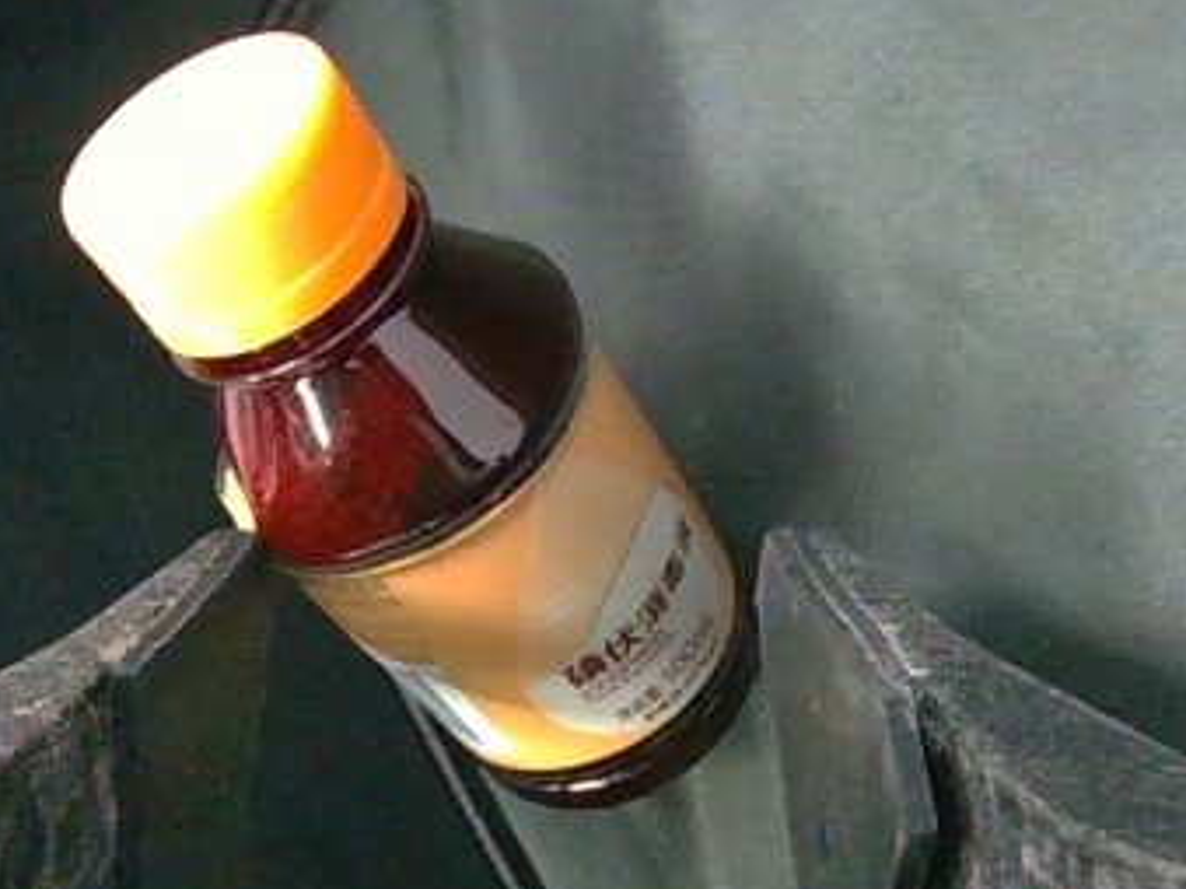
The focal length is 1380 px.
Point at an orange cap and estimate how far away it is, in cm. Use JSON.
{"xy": [236, 197], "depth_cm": 11.7}
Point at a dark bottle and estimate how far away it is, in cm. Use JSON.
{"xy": [446, 460], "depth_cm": 13.4}
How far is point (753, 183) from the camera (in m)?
0.195
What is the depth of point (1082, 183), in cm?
16.7
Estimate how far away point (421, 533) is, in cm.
13.5
